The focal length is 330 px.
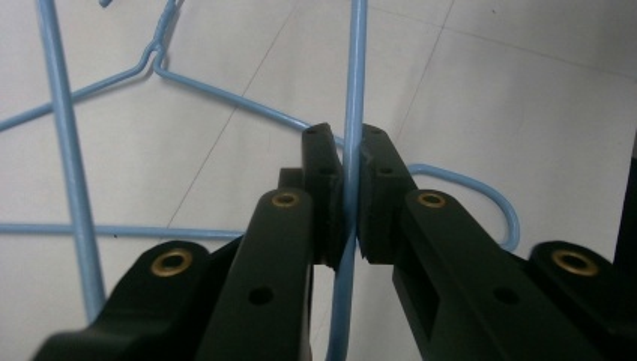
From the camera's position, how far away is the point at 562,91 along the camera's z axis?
173 millimetres

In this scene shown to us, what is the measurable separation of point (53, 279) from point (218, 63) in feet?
0.484

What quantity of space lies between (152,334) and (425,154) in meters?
0.150

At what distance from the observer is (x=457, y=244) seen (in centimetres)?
6.3

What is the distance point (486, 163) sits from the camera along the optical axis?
0.165 m

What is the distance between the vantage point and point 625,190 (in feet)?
0.506

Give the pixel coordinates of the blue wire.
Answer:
(353, 113)

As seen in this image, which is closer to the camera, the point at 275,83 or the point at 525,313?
the point at 525,313

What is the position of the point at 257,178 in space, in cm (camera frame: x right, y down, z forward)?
(-3.2, -0.1, 17.4)

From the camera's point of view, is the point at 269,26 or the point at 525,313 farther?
the point at 269,26

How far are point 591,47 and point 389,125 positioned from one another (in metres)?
0.121

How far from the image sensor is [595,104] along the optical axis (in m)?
0.169

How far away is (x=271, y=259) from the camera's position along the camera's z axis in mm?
60

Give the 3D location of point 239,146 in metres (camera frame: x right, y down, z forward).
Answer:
(-0.044, -0.019, 0.181)

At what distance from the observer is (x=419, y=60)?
188 millimetres

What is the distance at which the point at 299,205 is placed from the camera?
7.7 cm

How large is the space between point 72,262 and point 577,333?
206 millimetres

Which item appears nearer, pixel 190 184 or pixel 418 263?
pixel 418 263
